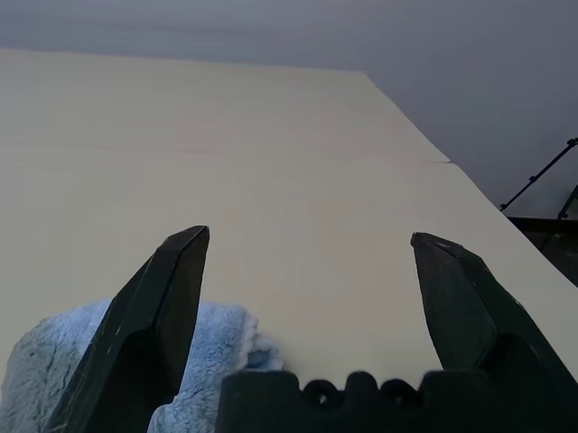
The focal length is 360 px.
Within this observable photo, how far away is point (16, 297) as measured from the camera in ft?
0.77

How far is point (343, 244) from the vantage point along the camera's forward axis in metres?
0.29

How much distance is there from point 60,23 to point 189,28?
0.818ft

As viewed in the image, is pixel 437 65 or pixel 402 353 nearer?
pixel 402 353

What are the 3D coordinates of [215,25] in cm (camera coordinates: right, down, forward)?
(-14.6, -40.5, 75.0)

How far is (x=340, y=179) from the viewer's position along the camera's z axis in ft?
1.25

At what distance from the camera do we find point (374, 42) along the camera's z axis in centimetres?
83.0

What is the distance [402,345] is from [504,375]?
14.2cm

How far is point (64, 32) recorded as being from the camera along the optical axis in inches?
28.10

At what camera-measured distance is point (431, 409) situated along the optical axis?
0.06 meters

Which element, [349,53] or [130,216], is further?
[349,53]

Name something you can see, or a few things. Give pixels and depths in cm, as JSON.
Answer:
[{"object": "rag", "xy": [45, 380], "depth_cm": 15.9}]

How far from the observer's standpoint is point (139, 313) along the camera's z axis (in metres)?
0.07

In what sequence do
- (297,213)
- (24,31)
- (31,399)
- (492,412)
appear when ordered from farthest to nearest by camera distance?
1. (24,31)
2. (297,213)
3. (31,399)
4. (492,412)

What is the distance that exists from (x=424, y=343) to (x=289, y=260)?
0.11 m

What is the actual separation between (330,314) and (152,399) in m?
0.16

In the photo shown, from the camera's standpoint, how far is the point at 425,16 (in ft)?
2.67

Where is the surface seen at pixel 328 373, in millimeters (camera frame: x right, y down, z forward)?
(24, 87, 196)
